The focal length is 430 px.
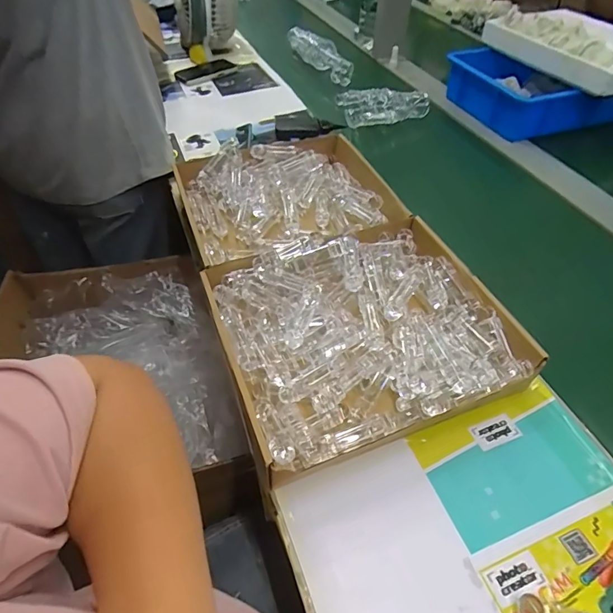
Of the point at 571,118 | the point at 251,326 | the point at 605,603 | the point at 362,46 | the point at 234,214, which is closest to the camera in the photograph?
the point at 605,603

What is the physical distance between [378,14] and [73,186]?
0.951 metres

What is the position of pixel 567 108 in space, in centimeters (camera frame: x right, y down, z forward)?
(52.7, -40.0, 87.7)

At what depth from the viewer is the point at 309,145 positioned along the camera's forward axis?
787 millimetres

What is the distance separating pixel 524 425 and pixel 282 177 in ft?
1.668

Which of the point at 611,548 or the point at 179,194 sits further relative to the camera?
the point at 179,194

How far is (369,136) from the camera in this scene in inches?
37.89

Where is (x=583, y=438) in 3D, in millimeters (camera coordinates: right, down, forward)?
(293, 140, 460)

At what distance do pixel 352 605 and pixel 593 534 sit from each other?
9.00 inches

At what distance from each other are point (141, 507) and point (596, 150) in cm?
120.2

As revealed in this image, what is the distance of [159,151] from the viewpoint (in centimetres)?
78.7

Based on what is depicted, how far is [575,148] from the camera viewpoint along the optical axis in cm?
102.2

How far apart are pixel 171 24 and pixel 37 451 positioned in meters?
1.535

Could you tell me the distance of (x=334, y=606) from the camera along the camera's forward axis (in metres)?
0.366

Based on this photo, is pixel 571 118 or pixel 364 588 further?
pixel 571 118

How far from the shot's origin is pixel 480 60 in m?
1.012

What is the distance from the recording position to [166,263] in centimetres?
79.8

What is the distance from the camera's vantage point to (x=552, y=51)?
892mm

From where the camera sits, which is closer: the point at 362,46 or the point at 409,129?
the point at 409,129

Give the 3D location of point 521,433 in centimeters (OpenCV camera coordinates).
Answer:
(22.9, 13.5, 46.2)

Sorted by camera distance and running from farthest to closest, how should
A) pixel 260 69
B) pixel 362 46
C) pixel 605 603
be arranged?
pixel 362 46, pixel 260 69, pixel 605 603

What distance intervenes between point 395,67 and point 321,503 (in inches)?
45.10

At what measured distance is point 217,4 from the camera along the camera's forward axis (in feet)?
3.642
